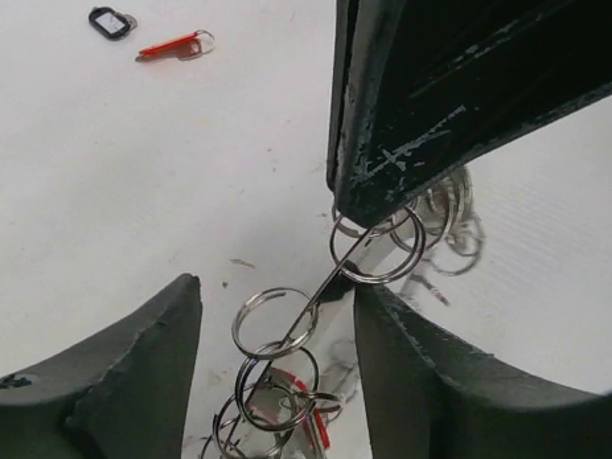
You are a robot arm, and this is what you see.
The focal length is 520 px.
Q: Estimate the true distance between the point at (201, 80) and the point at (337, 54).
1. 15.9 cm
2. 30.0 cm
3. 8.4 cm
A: 2
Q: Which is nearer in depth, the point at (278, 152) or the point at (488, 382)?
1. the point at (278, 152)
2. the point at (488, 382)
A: 2
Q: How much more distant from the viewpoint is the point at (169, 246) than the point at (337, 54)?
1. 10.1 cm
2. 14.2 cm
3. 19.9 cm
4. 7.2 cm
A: 3
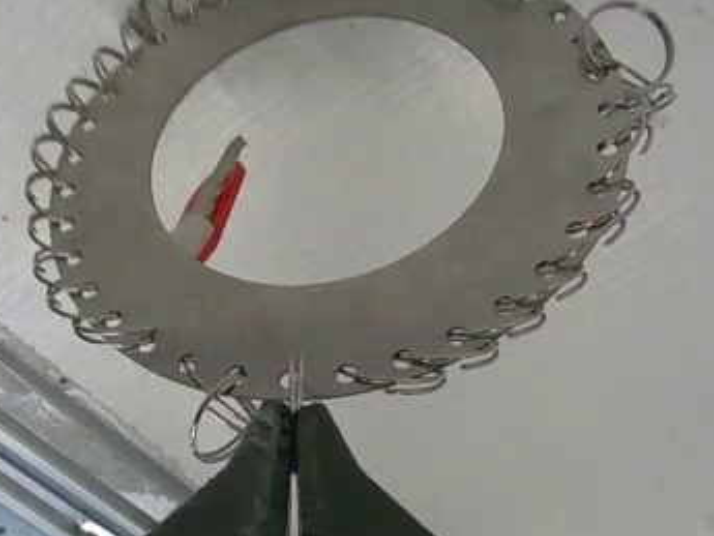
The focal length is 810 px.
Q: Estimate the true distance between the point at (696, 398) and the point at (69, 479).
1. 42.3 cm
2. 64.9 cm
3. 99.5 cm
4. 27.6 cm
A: 4
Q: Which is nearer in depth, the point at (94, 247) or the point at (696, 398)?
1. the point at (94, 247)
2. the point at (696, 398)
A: 1
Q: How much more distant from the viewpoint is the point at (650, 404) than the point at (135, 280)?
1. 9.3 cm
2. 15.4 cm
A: 2
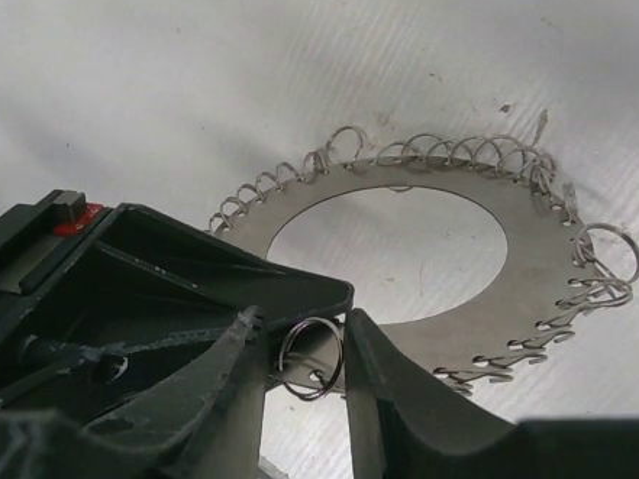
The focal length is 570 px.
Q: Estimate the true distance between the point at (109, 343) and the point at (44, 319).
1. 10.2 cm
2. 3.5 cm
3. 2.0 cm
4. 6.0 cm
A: 3
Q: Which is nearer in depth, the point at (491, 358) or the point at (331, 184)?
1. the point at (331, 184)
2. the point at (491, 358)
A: 2
